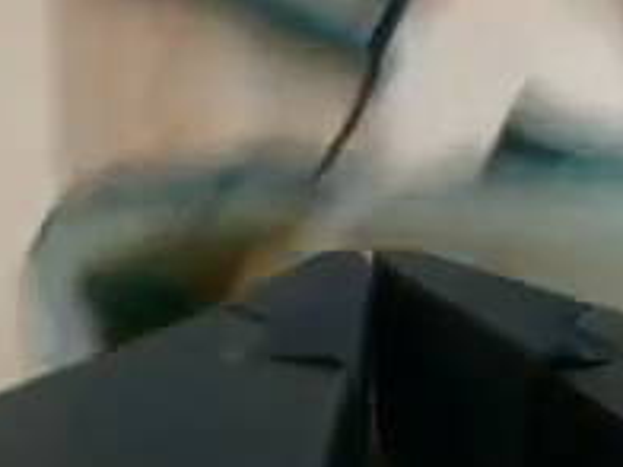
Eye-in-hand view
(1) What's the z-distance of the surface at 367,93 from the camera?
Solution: about 331 millimetres
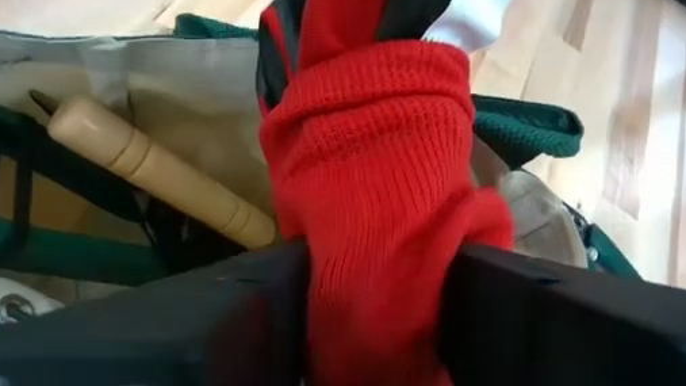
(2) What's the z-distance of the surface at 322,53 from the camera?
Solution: about 97 millimetres
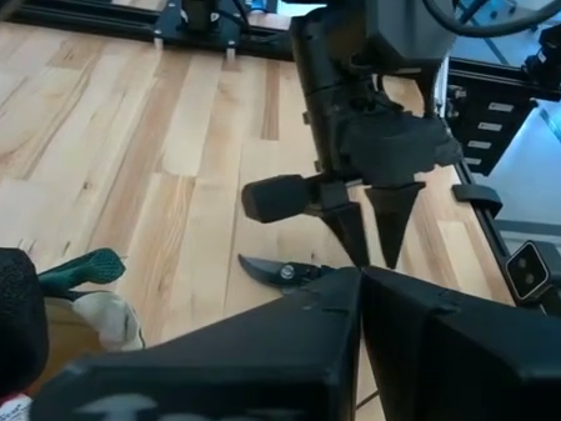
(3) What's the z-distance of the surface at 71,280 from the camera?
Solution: about 182 millimetres
